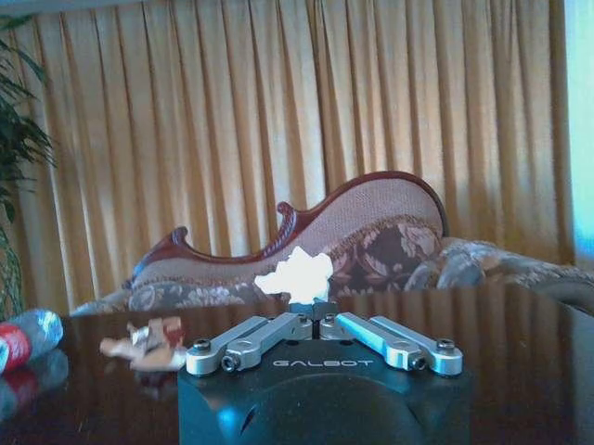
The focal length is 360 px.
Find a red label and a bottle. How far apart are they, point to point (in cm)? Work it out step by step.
Red label: pixel (15, 347), depth ~ 49.3 cm
Bottle: pixel (33, 333), depth ~ 52.5 cm
Gap in the image plane ~ 0.9 cm
Depth gap = 52.5 - 49.3 = 3.2 cm
Total distance = sqrt(gap in the image plane**2 + depth gap**2) = sqrt(0.9**2 + 3.2**2) = 3.3 cm
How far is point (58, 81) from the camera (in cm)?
242.1
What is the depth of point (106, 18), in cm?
237.5
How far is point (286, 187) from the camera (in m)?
2.400
